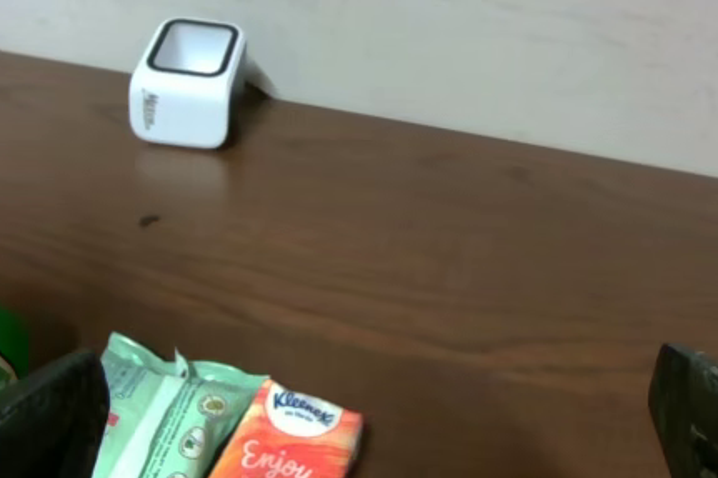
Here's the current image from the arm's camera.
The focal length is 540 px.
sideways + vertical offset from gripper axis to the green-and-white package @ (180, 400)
Left by 8.3 cm and down by 10.7 cm
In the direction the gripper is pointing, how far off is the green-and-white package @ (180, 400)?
10.4 cm
